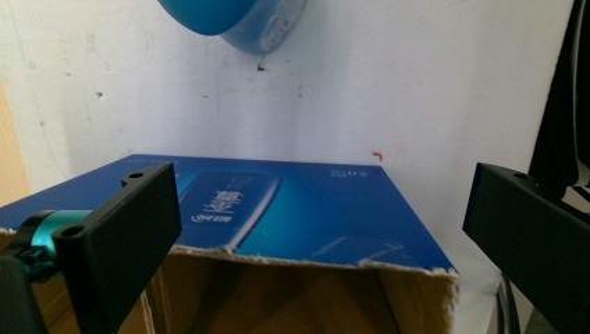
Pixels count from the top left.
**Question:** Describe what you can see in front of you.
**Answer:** A cardboard box with a blue printed top and a rough, torn-looking front edge sits open towards you, between two black gripper fingers. Behind it is a whitish, marked wall, with rounded blue objects at the top of the view. A dark object and a cable are at the right edge.

**Question:** Estimate the real-world distance between point (x=465, y=187) and the box wall at pixel (x=313, y=262). Use a full sentence.
**Answer:** Going straight from point (x=465, y=187) to the box wall at pixel (x=313, y=262) covers 0.223 m.

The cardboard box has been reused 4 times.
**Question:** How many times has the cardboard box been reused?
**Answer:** The cardboard box has been reused 4 times.

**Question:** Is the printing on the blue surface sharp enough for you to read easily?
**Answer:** No, it's rather blurry.

**Question:** What's the camera's distance to the box wall at pixel (x=313, y=262)? Use a full sentence.
**Answer:** Looking through the camera, the box wall at pixel (x=313, y=262) is about 0.136 m away.

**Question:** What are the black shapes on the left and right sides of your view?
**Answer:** They are the fingers of your gripper.

**Question:** Range to point (x=155, y=130)? Use a full sentence.
**Answer:** Relative to the camera, point (x=155, y=130) sits at a depth of 0.289 m.

